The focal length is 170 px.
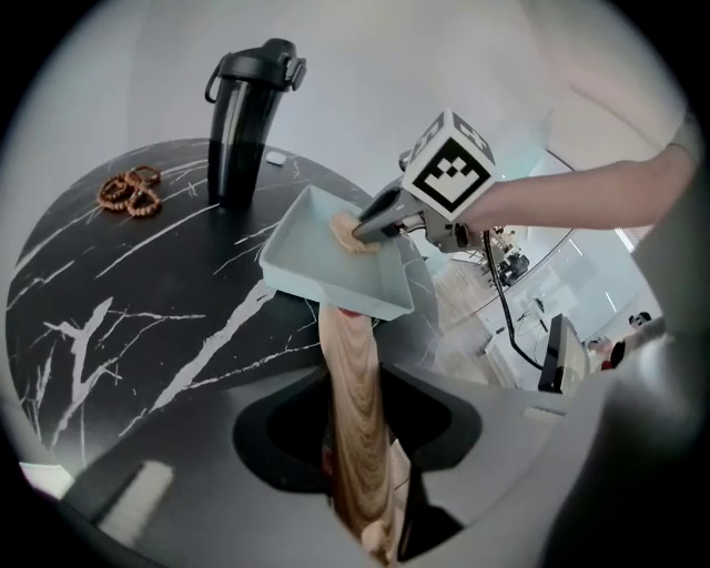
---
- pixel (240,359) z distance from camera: 4.0in.
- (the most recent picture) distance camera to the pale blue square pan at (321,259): 8.3in.
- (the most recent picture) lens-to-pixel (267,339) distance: 4.8in.
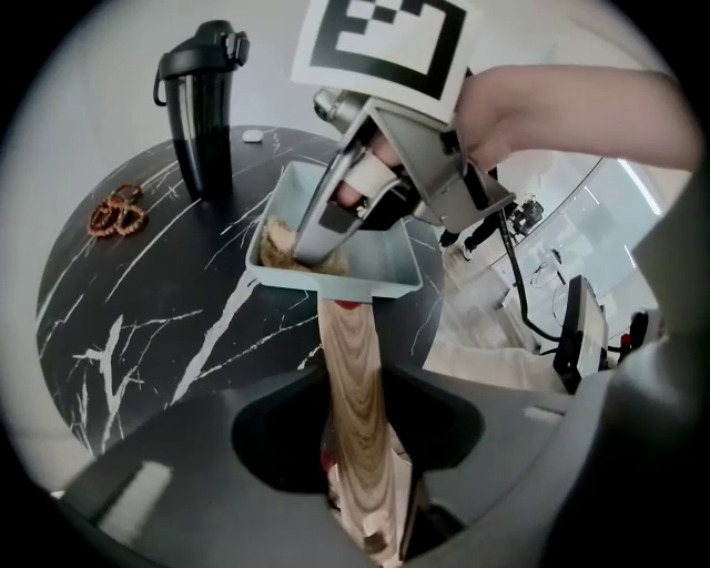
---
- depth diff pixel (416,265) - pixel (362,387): 3.4in.
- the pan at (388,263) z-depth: 8.1in.
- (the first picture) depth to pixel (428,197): 5.4in.
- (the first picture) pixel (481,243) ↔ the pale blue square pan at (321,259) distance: 8.6in.
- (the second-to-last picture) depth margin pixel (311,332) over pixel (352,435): 3.1in.
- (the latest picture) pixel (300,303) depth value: 5.8in.
